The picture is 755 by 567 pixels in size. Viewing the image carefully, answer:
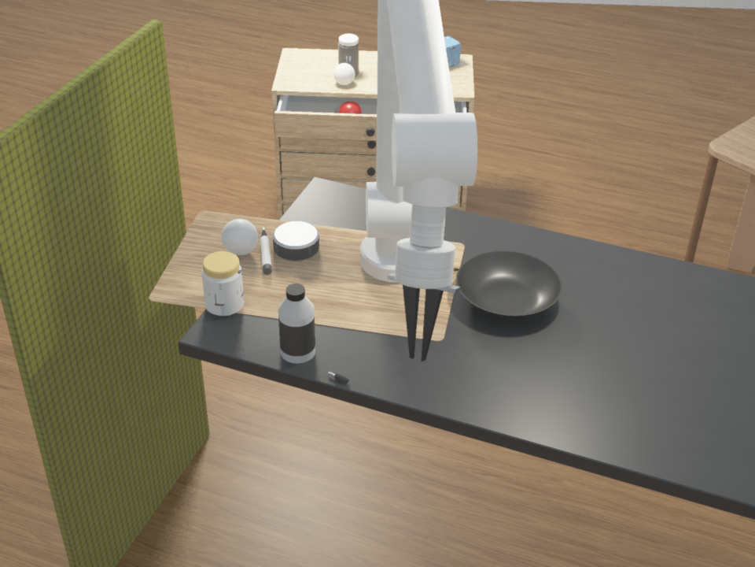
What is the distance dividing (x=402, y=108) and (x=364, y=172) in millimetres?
1955

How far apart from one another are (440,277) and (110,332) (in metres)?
0.995

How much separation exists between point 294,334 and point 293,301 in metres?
0.058

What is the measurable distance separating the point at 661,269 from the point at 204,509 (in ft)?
4.251

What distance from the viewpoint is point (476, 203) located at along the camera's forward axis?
145.91 inches

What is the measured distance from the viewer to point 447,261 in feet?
4.754

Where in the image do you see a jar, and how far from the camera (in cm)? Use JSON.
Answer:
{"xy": [222, 283], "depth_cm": 177.0}

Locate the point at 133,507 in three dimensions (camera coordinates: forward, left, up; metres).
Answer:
(2.496, 0.571, -0.523)

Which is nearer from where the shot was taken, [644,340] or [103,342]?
[644,340]

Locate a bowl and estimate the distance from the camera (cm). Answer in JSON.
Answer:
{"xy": [509, 283], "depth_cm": 189.8}

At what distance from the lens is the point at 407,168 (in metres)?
1.392

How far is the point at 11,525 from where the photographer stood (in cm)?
257.2

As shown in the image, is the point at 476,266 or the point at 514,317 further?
the point at 476,266

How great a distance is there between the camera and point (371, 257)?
1899 mm

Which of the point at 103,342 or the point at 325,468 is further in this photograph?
the point at 325,468

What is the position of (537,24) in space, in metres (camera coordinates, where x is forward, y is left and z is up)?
(4.880, -0.732, 1.185)

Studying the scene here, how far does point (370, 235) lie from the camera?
186.0 cm

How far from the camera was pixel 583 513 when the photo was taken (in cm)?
263.0

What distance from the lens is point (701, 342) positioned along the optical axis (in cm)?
178.6
